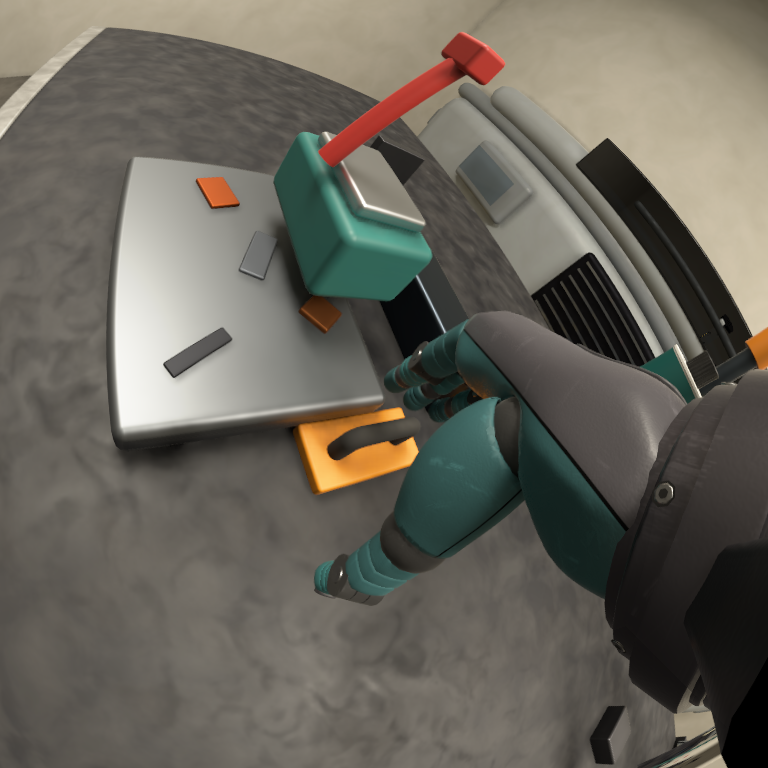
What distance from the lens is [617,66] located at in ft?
4.47

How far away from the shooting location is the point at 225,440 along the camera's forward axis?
0.715 ft

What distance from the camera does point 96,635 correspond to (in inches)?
4.48

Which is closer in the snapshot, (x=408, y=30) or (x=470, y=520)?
(x=470, y=520)

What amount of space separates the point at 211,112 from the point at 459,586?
66.5 cm

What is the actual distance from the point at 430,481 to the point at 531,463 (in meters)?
0.03

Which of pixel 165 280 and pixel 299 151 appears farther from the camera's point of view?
pixel 299 151

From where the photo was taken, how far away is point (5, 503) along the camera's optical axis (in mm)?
111

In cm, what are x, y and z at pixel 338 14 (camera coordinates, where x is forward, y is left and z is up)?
(173.3, 36.0, 292.1)

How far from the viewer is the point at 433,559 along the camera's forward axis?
0.09 meters

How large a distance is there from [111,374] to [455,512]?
0.637 ft

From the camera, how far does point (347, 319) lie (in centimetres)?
29.3

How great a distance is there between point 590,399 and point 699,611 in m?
0.04

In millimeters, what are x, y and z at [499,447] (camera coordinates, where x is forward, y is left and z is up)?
(79, -27, -15)

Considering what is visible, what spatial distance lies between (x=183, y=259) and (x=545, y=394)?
25.4 cm

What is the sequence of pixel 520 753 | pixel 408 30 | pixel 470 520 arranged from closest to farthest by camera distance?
pixel 470 520, pixel 520 753, pixel 408 30

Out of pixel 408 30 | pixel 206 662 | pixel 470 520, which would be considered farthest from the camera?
pixel 408 30

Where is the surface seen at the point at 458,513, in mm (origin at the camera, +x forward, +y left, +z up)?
(83, -18, -32)

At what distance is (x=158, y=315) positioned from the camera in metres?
0.20

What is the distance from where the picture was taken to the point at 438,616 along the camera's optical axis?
24.2cm

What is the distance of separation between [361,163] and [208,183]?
0.15 metres

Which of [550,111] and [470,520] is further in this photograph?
[550,111]

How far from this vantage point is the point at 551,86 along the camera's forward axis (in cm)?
177.1
